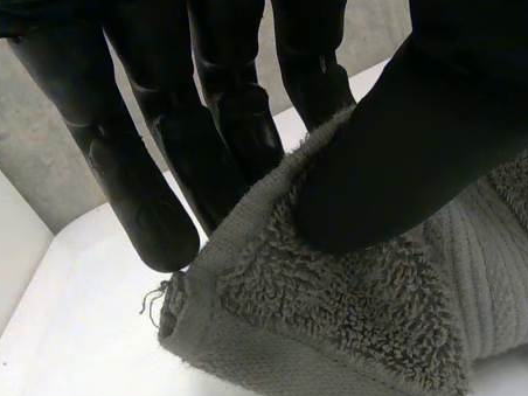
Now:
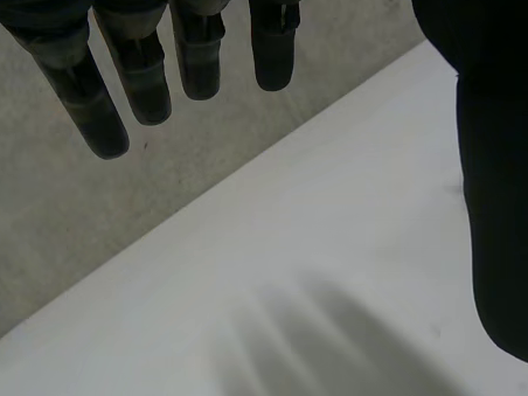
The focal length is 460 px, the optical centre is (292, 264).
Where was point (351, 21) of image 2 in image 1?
out of view
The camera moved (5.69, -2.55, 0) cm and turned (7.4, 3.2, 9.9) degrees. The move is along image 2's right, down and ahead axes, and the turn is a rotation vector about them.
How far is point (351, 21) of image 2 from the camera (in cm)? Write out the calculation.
Same point in image 1: out of view, so can't triangulate
Depth by eye ≈ 67.3 cm
